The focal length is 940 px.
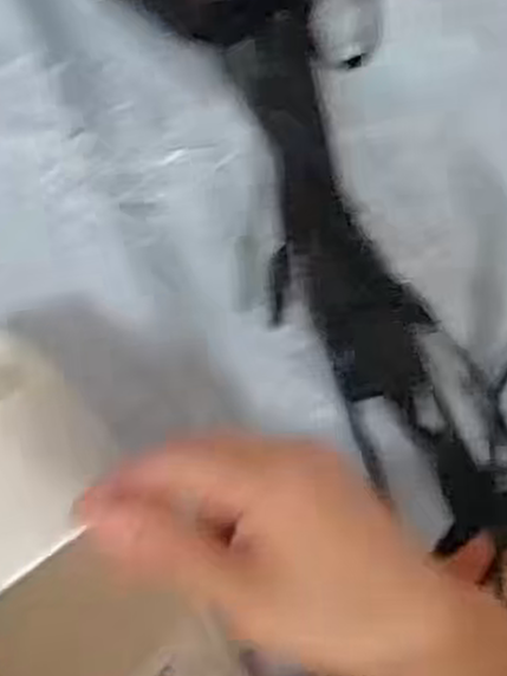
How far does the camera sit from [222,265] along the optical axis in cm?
42.3

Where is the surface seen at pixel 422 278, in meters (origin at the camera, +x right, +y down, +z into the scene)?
(0.074, -0.026, 0.427)

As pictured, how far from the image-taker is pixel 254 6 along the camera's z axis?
43.9cm

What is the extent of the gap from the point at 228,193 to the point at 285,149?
33 mm

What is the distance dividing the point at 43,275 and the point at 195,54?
0.127 m

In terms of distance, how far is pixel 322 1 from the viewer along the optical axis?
44.9cm

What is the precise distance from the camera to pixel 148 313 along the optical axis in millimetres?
416

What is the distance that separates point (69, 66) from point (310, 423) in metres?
0.199

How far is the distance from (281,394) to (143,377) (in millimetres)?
60

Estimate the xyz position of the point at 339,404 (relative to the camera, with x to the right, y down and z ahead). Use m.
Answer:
(0.037, 0.029, 0.412)

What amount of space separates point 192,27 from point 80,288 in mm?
133

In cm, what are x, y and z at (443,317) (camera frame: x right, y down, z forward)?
(8.2, -0.9, 41.9)

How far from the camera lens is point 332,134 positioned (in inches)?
17.47

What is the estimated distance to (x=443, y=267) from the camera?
1.411 ft

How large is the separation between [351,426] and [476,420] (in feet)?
0.182

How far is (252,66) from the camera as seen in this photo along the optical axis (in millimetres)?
443

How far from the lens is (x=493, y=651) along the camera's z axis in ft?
0.967

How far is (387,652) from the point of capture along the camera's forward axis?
29.0cm
